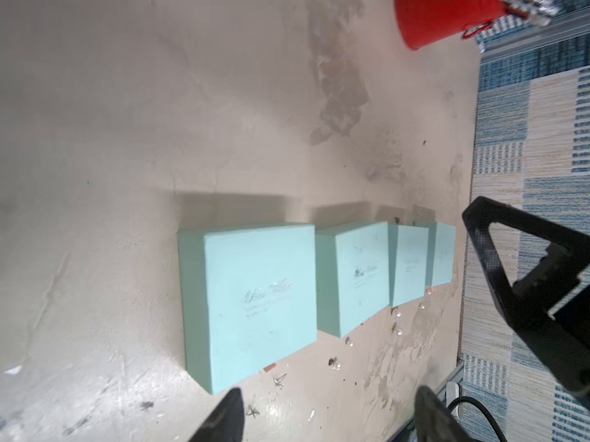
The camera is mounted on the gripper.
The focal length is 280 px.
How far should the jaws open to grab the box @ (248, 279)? It measures about 0.092 meters.
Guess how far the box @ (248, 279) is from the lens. Depth: 0.181 meters.
